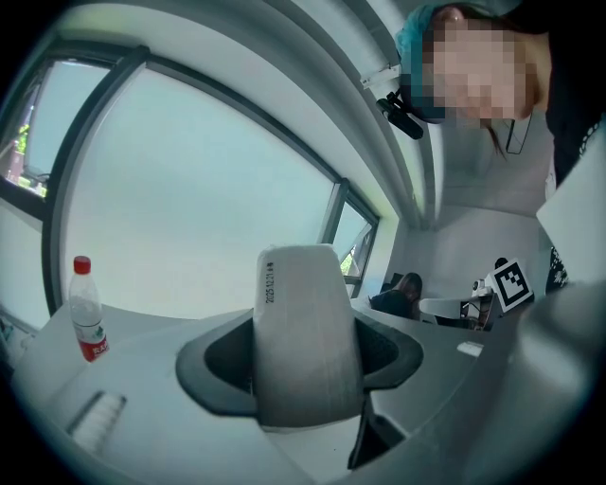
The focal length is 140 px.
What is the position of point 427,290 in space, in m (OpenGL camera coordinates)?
(2.031, -0.814, -1.837)

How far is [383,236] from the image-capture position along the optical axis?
1.73 m

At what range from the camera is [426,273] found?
1.92 metres

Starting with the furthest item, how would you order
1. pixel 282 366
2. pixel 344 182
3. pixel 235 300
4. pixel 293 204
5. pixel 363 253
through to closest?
pixel 363 253
pixel 344 182
pixel 293 204
pixel 235 300
pixel 282 366

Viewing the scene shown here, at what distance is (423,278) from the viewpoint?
6.329 feet

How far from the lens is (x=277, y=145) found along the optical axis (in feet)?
2.73

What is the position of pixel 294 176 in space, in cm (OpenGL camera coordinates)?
(-5.9, 45.7, -96.9)

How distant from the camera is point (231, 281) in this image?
2.589ft

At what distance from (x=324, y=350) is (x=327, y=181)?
1285mm

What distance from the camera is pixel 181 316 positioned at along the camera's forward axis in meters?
0.60

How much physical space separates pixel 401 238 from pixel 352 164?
1.60 m

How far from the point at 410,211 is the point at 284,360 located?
7.730 feet

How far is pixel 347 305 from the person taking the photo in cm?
8.3

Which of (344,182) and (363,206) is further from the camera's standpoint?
(363,206)

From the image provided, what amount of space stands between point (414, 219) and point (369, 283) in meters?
1.30

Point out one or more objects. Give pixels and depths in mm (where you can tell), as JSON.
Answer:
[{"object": "packet", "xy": [300, 313], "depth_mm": 79}, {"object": "bottle", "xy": [88, 309]}]

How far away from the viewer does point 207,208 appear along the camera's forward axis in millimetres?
646

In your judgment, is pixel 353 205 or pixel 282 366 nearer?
pixel 282 366
